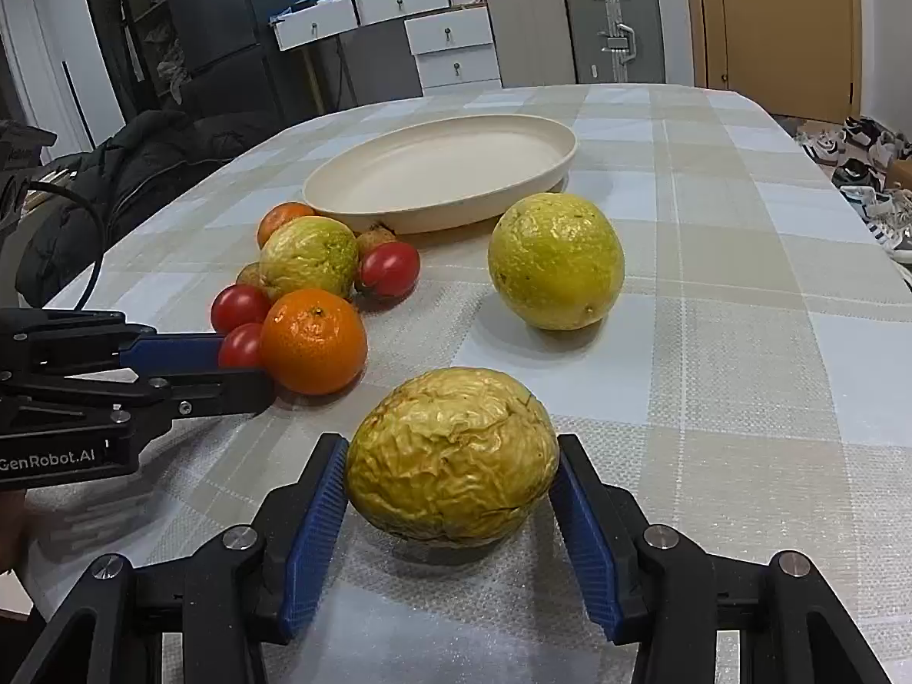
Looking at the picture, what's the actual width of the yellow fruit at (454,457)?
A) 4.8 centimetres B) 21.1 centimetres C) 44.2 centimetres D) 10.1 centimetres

A) 4.8 centimetres

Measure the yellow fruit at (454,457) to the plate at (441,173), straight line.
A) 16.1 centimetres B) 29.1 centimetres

B) 29.1 centimetres

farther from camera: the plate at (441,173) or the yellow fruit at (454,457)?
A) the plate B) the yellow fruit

A) the plate

